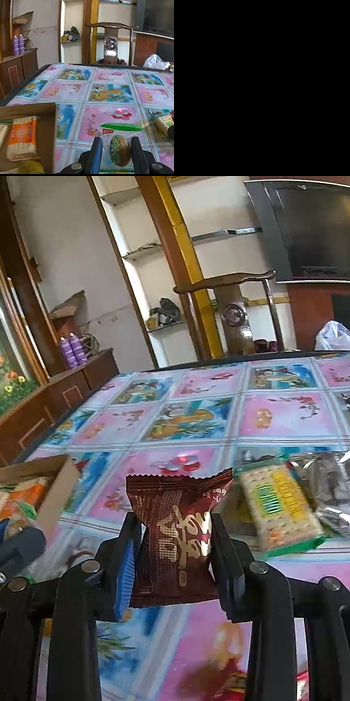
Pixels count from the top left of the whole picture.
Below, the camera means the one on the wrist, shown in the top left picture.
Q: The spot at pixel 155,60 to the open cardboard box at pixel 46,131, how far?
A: 1.62 m
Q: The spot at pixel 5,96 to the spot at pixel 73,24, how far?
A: 1.32 m
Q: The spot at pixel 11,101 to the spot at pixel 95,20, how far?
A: 1.35 m
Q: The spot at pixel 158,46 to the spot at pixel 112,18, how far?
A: 0.68 m
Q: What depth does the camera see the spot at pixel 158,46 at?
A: 1.49 m
